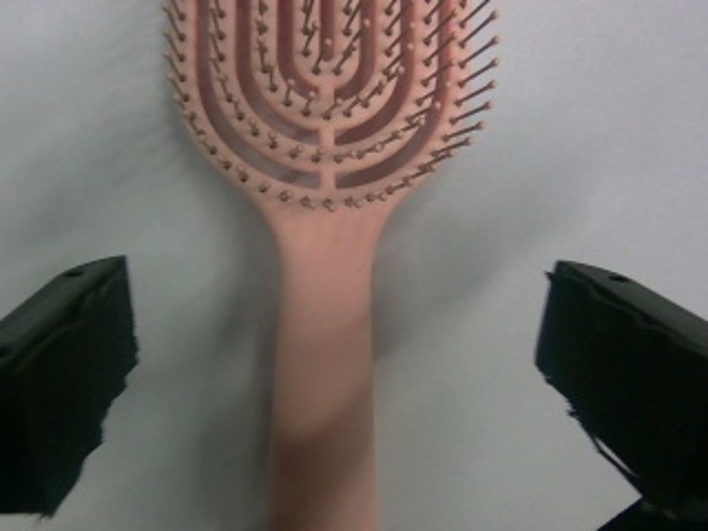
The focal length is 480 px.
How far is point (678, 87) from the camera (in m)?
0.130
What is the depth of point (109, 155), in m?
0.125
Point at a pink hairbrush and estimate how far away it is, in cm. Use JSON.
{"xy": [332, 87], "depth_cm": 10.9}
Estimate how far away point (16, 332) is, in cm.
6.6
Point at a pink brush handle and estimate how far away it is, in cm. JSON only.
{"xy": [321, 470], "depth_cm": 10.2}
